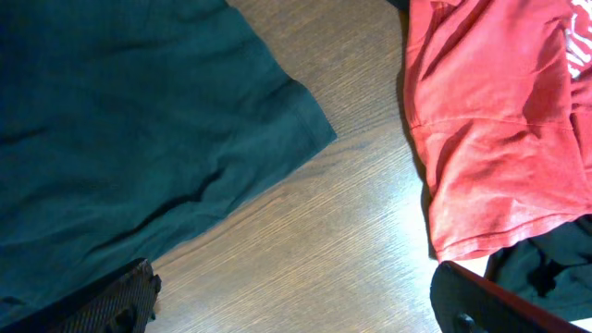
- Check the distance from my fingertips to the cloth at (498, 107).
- 29.6 cm.
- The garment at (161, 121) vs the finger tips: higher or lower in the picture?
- Higher.
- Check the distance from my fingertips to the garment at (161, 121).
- 26.2 cm.
